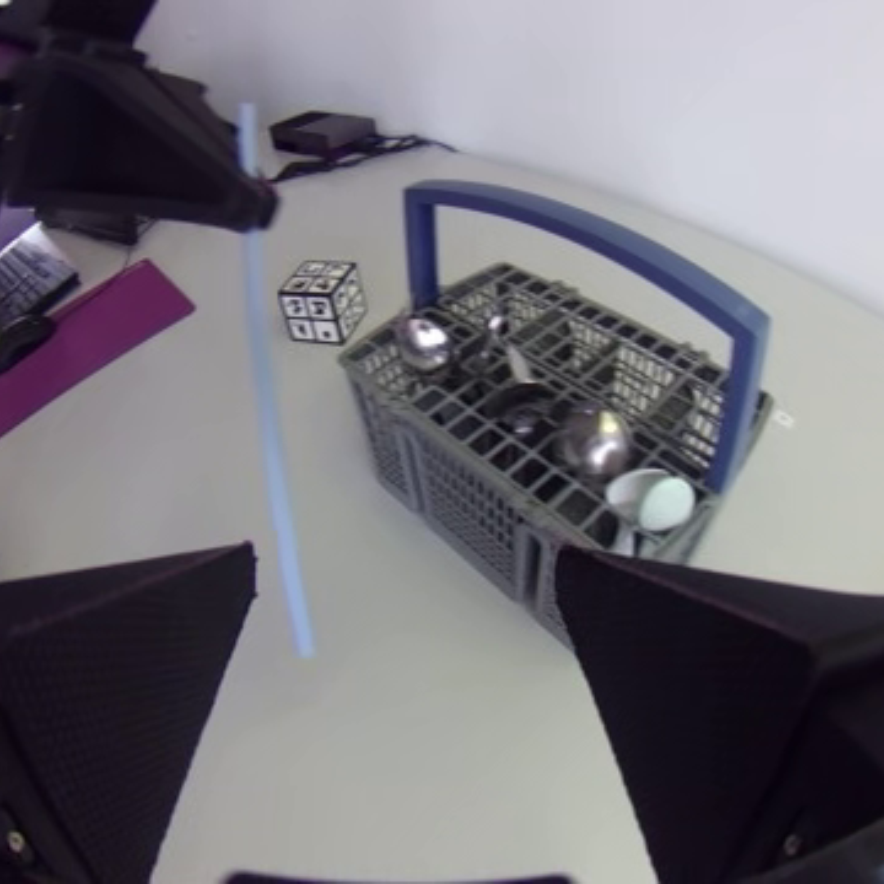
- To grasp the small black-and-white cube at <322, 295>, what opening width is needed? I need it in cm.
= 8.4
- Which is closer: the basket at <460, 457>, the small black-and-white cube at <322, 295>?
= basket
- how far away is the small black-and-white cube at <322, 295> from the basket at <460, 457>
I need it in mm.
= 294
